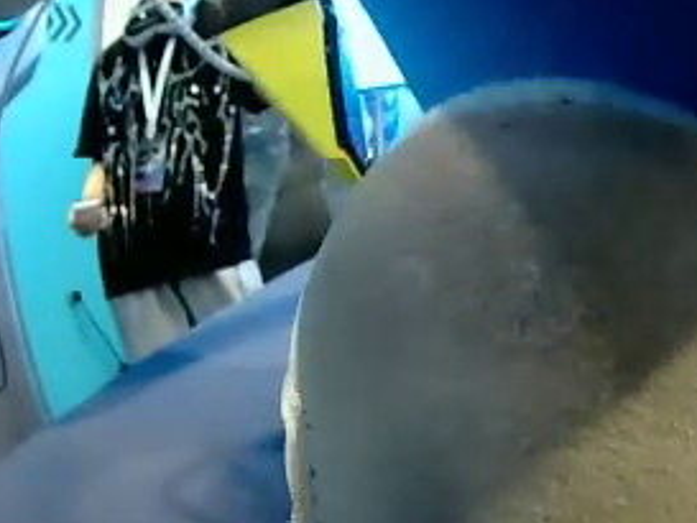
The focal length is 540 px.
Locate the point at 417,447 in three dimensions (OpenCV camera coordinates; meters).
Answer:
(0.007, 0.021, 0.058)

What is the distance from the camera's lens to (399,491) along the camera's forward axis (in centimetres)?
5.8

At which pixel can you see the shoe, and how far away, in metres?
(557, 389), 0.052 metres

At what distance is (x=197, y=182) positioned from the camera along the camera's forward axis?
1265 mm

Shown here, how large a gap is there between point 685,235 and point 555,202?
0.62 inches

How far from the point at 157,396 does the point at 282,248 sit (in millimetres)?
2196

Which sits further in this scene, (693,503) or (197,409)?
(197,409)

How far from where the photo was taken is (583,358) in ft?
0.170

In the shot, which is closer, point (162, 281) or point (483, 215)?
point (483, 215)

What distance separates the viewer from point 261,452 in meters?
0.259

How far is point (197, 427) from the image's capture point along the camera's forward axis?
305 mm

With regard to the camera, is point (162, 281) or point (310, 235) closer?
point (162, 281)

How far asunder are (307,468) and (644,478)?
1.71 inches

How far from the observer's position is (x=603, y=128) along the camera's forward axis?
0.059 meters

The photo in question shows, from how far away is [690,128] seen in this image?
5.6 centimetres

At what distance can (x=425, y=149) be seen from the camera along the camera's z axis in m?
0.068

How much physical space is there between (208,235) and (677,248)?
129.3cm

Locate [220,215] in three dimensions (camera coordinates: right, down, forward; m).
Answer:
(-0.322, -0.120, 1.311)
